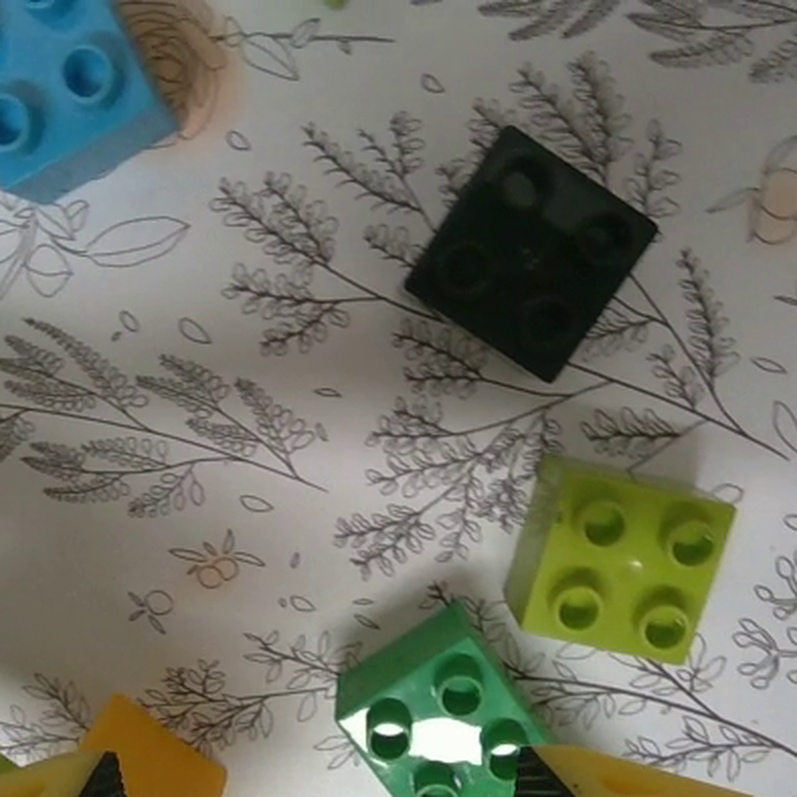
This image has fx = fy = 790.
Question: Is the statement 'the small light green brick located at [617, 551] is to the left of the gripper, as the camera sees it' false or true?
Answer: False

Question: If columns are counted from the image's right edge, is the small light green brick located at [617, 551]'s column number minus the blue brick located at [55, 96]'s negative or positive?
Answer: Negative

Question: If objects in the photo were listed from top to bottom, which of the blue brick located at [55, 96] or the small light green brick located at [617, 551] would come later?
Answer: The small light green brick

